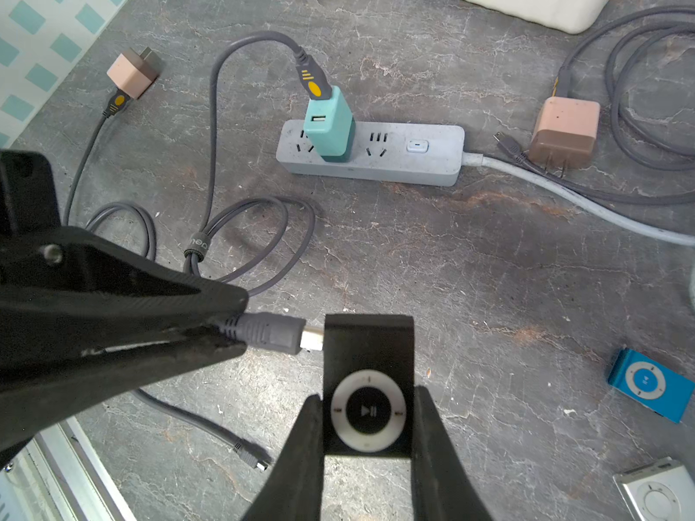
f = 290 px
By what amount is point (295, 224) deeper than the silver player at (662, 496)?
118 mm

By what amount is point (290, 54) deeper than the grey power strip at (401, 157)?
93 mm

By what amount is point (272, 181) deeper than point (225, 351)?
220 mm

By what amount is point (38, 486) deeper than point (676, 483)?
132 mm

